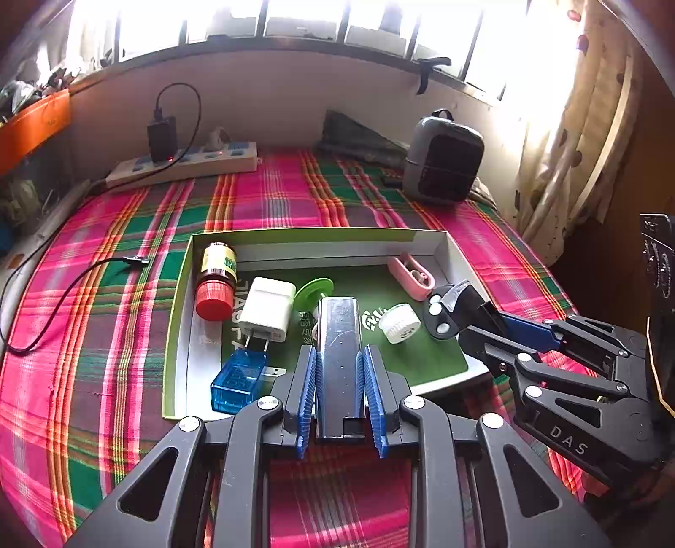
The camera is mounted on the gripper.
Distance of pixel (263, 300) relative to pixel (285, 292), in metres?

0.017 m

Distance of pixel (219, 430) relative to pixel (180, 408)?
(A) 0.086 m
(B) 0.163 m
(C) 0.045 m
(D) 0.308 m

(A)

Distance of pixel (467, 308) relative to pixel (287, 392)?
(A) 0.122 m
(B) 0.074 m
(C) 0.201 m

(A)

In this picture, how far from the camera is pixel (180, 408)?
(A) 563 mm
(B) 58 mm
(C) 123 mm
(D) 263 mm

(C)

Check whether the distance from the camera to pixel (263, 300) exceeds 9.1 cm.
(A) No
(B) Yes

(B)

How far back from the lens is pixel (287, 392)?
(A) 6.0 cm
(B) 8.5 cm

(B)

